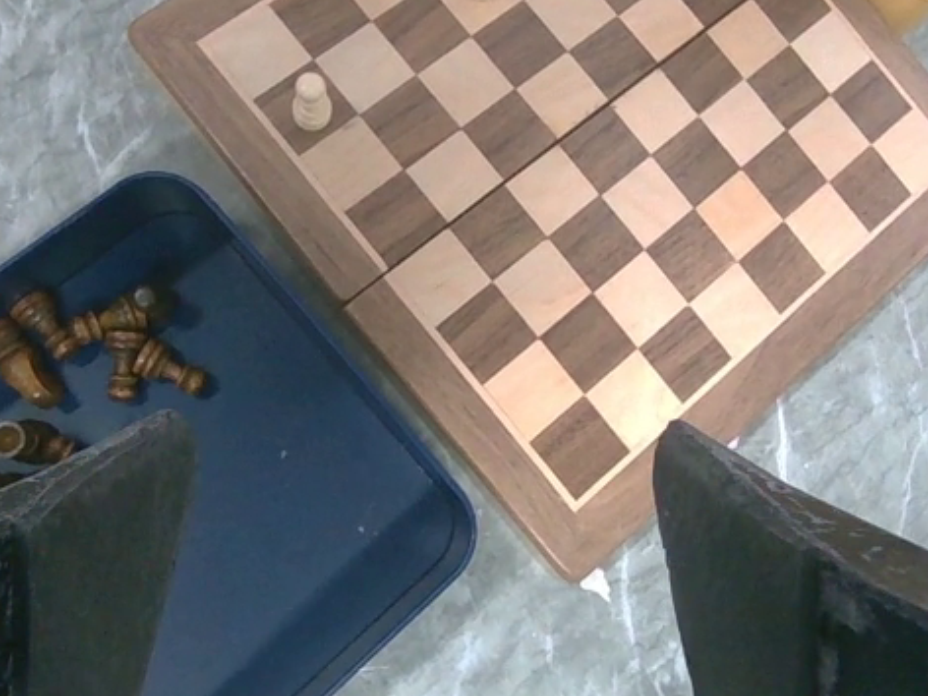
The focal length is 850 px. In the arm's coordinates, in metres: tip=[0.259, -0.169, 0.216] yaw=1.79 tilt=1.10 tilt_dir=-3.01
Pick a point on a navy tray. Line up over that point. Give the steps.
Navy tray: at (327, 539)
Spot straight below the gripper: (352, 470)
Gap right in the image ≈ -0.009 m
Gap up in the image ≈ -0.028 m
Image right, in the arm's axes = (cos(yaw), sin(yaw)) = (cos(1.79), sin(1.79)) = (-0.217, 0.976)
Image up, in the arm's axes = (-sin(yaw), cos(yaw)) = (-0.976, -0.217)
Move = gap right * image right + gap up * image up = -0.009 * (-0.217, 0.976) + (-0.028) * (-0.976, -0.217) = (0.029, -0.003) m
New position = tip + move = (0.259, -0.169) + (0.029, -0.003) = (0.288, -0.172) m
Length of the move = sqrt(0.029^2 + (-0.003)^2) = 0.029 m
Already lined up (within 0.02 m)? 0.029 >= 0.02, so no
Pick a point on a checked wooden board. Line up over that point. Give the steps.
Checked wooden board: at (639, 166)
Spot straight below the gripper: (352, 470)
Gap right in the image ≈ 0.117 m
Gap up in the image ≈ 0.132 m
Image right, in the arm's axes = (cos(yaw), sin(yaw)) = (cos(1.79), sin(1.79)) = (-0.217, 0.976)
Image up, in the arm's axes = (-sin(yaw), cos(yaw)) = (-0.976, -0.217)
Move = gap right * image right + gap up * image up = 0.117 * (-0.217, 0.976) + 0.132 * (-0.976, -0.217) = (-0.154, 0.086) m
New position = tip + move = (0.259, -0.169) + (-0.154, 0.086) = (0.105, -0.083) m
Length of the move = sqrt((-0.154)^2 + 0.086^2) = 0.176 m
Already lined up (within 0.02 m)? 0.176 >= 0.02, so no
